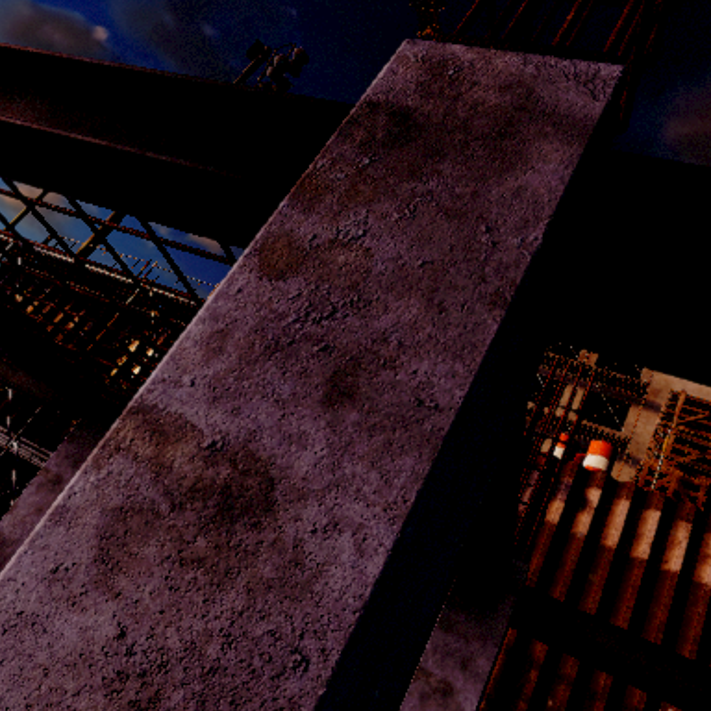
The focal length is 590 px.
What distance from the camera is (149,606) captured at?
950 mm

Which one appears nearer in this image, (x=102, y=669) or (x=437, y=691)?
(x=102, y=669)

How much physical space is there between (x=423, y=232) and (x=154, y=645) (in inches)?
36.1

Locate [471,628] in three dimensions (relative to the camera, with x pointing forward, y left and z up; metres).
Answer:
(5.32, -1.08, -2.53)

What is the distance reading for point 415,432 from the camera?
40.2 inches

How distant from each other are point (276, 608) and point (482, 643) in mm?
5038

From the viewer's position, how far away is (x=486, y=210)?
128 centimetres

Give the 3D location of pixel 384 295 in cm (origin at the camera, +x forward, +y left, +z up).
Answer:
(120, -6, 12)

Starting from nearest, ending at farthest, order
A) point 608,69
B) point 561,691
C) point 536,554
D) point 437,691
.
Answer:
point 608,69 → point 437,691 → point 561,691 → point 536,554

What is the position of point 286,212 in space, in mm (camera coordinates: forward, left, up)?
(1397, 157, 331)

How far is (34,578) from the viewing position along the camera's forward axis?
1.02 metres

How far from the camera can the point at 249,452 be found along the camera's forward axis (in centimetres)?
107

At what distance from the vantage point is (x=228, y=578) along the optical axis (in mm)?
948

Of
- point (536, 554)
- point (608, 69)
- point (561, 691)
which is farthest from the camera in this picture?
point (536, 554)

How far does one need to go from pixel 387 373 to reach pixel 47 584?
2.23ft

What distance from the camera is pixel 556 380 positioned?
1490 inches

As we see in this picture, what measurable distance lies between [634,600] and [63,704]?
33.0 ft

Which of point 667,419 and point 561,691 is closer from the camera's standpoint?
point 561,691

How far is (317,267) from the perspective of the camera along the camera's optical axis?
1.28m

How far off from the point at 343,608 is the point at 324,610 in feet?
0.09

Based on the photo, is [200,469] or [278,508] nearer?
[278,508]

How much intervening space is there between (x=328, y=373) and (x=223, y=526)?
1.09 feet

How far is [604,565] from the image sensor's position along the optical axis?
9396 mm
